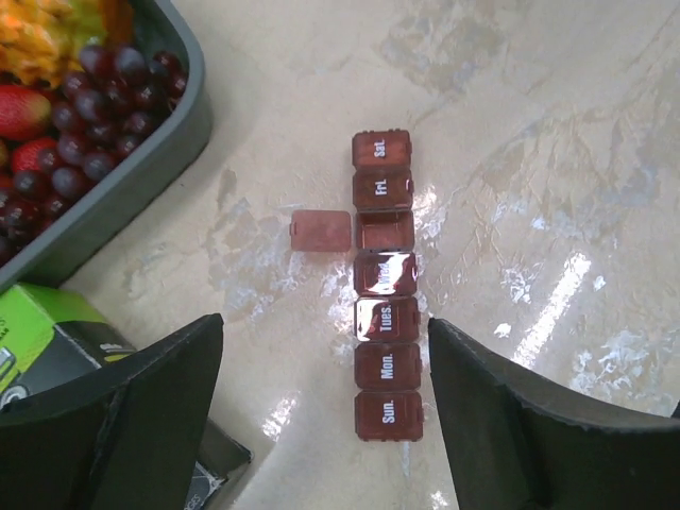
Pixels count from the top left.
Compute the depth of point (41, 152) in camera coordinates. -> 27.4 cm.
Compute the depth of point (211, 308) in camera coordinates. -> 29.2 cm.
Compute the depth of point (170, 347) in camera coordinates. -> 10.9 cm.
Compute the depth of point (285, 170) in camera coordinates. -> 31.1 cm.
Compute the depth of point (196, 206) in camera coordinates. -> 31.2 cm.
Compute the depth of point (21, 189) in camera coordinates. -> 26.6 cm.
